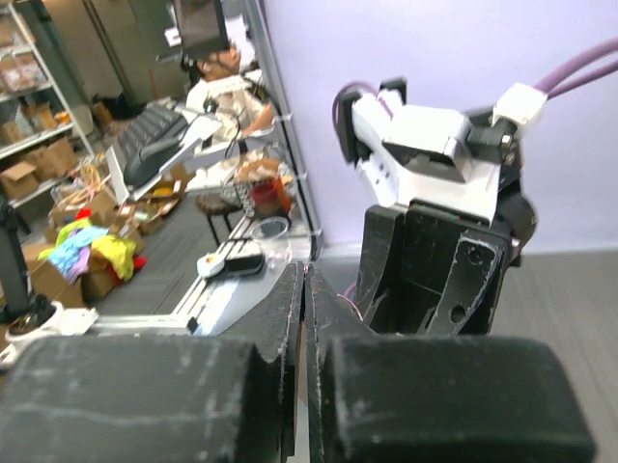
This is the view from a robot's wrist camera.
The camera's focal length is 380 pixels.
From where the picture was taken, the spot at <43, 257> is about 89 inches away.
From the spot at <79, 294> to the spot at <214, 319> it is 73 inches.
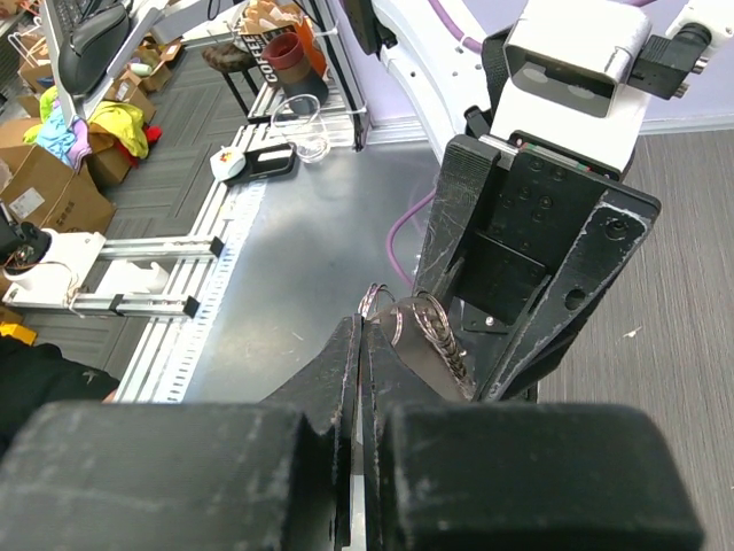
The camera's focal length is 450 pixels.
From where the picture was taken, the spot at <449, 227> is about 8 inches away.
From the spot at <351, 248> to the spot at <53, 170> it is 75 inches.
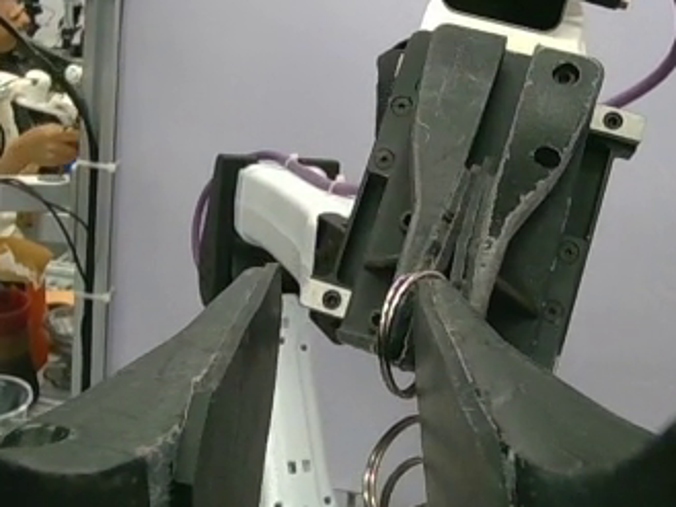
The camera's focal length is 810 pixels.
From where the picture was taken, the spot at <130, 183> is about 31 inches away.
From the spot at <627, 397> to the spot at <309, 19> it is 19 inches.
